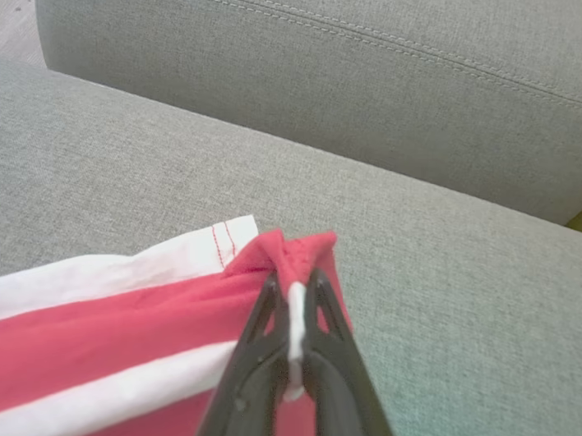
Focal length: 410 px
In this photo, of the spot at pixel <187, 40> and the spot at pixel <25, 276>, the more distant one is the spot at pixel <187, 40>.
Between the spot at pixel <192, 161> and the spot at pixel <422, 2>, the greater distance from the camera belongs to the spot at pixel <422, 2>.
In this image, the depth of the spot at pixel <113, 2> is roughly 33.3 cm.
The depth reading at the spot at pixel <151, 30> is 33.7 cm.
